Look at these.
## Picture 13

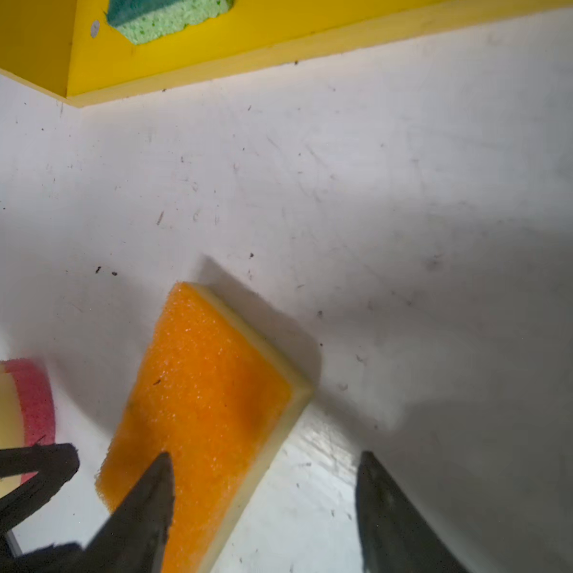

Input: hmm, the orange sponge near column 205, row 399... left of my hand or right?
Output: Left for the orange sponge near column 205, row 399.
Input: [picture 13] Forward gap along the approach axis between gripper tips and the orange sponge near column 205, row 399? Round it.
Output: Estimated 3 cm.
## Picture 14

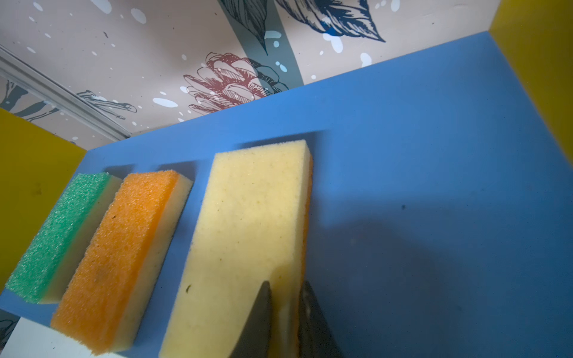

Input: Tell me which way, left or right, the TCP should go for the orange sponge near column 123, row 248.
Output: Left, as far as I can tell.
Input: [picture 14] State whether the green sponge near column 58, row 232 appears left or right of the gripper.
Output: Going by the photo, left.
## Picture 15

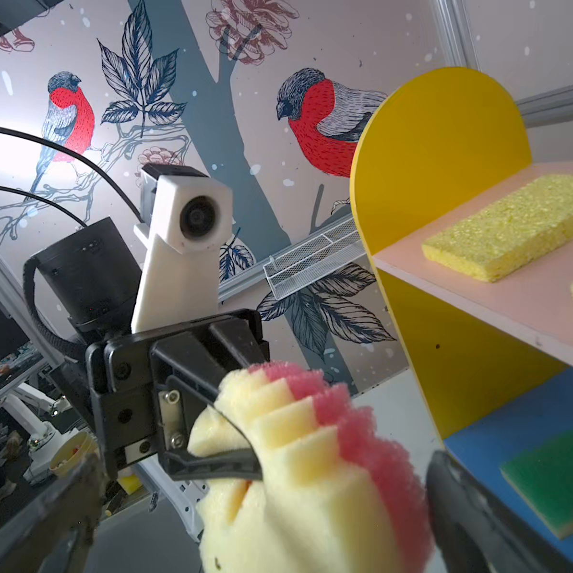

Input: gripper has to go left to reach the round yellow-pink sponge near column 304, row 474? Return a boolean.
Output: False
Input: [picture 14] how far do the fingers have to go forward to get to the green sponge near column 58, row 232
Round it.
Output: About 10 cm.
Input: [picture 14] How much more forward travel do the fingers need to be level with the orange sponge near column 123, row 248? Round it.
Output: That'd be 5 cm.
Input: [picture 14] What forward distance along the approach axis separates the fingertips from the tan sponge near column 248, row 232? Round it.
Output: It's 2 cm.
